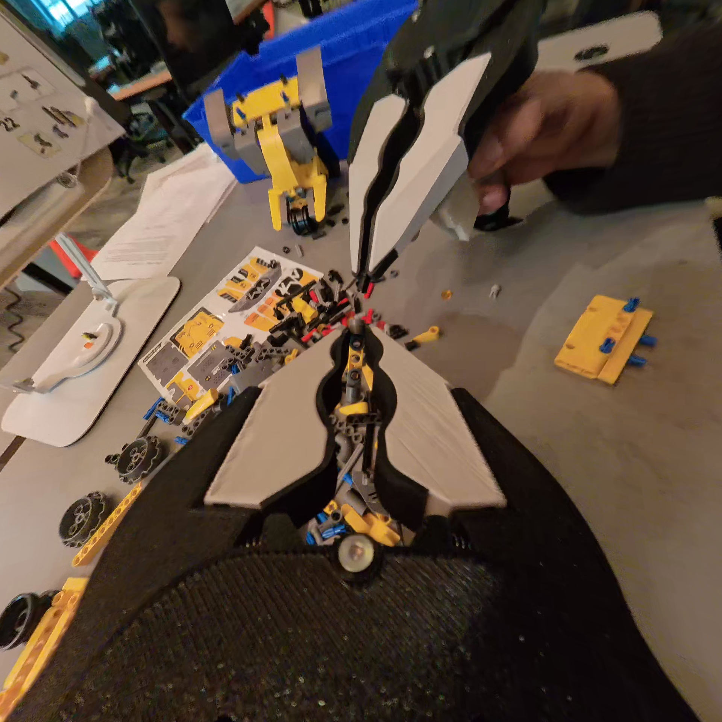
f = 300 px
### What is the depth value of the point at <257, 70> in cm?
50.7 centimetres

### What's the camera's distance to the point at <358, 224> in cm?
14.3 centimetres

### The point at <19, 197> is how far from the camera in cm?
23.4 centimetres

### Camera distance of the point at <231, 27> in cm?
157.2 centimetres

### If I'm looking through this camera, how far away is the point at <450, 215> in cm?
14.7 centimetres

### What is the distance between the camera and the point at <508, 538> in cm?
5.8 centimetres

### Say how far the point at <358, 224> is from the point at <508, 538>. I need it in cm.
13.3 centimetres

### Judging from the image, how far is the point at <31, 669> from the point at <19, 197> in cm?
32.4 centimetres

